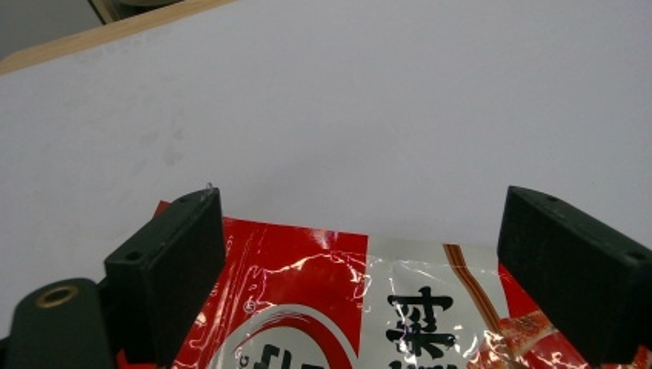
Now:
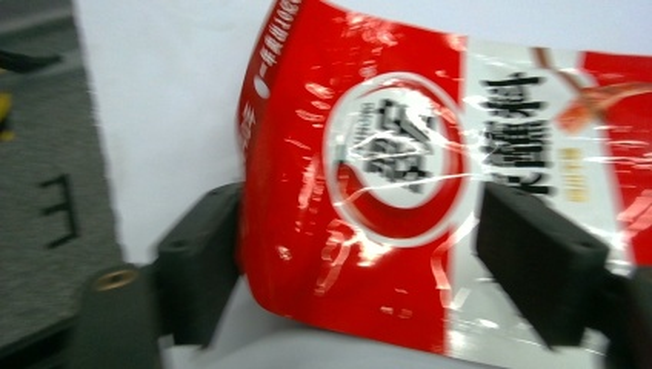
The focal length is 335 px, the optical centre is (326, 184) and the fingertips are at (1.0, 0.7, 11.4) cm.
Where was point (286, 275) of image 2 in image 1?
out of view
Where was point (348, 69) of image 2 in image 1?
[224, 309]
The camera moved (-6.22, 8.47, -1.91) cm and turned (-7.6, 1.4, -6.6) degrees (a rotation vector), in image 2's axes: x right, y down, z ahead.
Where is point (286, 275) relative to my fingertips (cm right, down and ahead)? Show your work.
Same point in image 1: out of view, so can't triangulate
Estimated depth ≈ 12.0 cm
Right of the camera = (x - centre x) · depth / focal length = (286 - 326) · 12.0 / 335 = -1.4 cm
Down from the camera = (y - centre y) · depth / focal length = (275 - 184) · 12.0 / 335 = 3.3 cm
From the fingertips = (right, down, depth) - fingertips = (-1.4, 3.3, 12.0) - (1.0, 0.7, 11.4) = (-2.4, 2.6, 0.6) cm
If I closed now, would that point be between the fingertips? no
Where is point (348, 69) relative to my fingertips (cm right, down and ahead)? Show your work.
Same point in image 1: (224, 309)
Lens distortion: small
Without the rotation = (224, 309) rotated by (7.6, -1.4, 6.6) degrees = (208, 249)
Parallax in y = 249 - 69 = 180 px
Pixels from centre = 249 - 184 = 65 px
Depth = (focal length · move down - pixels from centre · move ahead) / parallax = (335 · 8.47 - 65 · (-1.91)) / 180 = (2837.45 - (-124.15)) / 180 = 2961.6 / 180 = 16.5 cm
Right of the camera = (x - centre x) · depth / focal length = (348 - 326) · 16.5 / 335 = 1.1 cm
Down from the camera = (y - centre y) · depth / focal length = (69 - 184) · 16.5 / 335 = -5.7 cm
From the fingertips = (right, down, depth) - fingertips = (1.1, -5.7, 16.5) - (1.0, 0.7, 11.4) = (0.1, -6.4, 5.1) cm
If I closed now, would that point be between the fingertips? no
